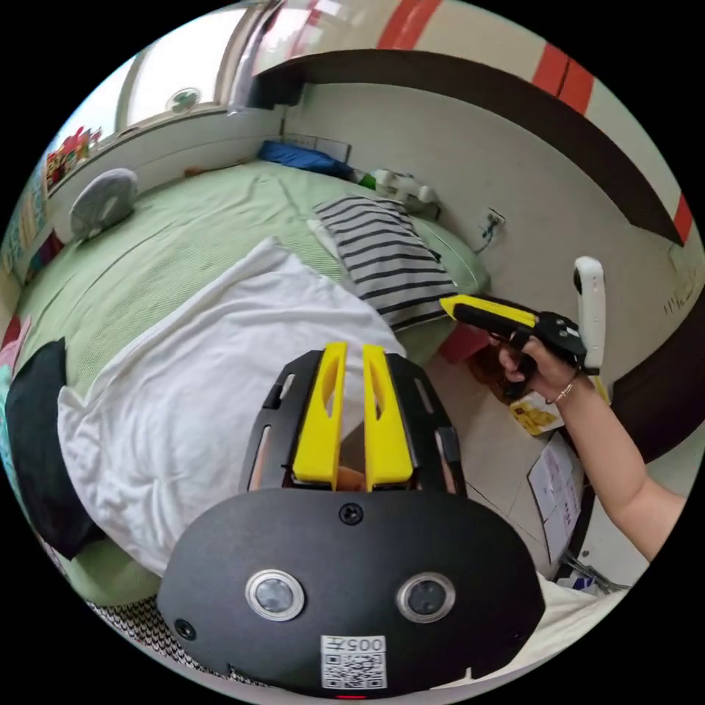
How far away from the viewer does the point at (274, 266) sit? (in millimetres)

377 mm.

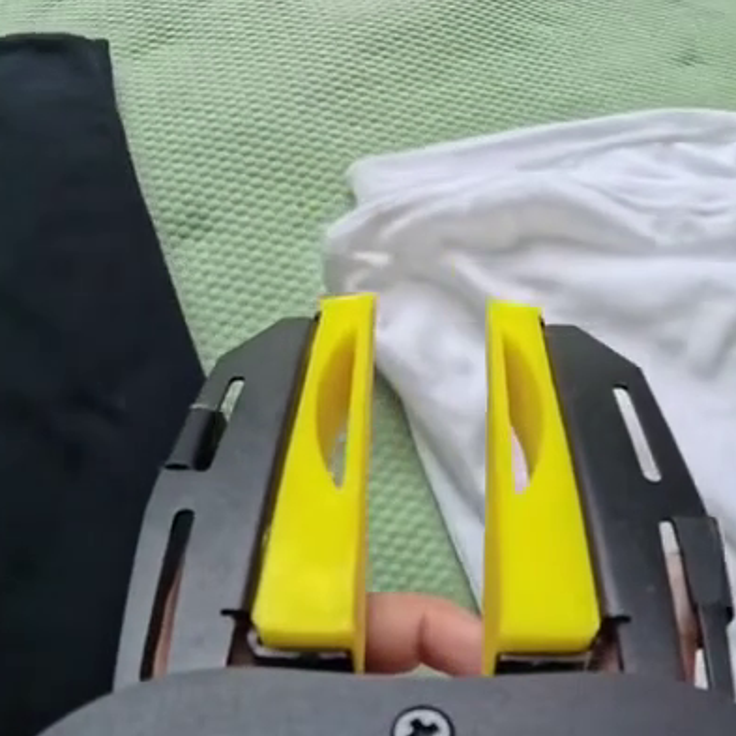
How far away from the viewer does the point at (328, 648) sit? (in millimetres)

65 mm.

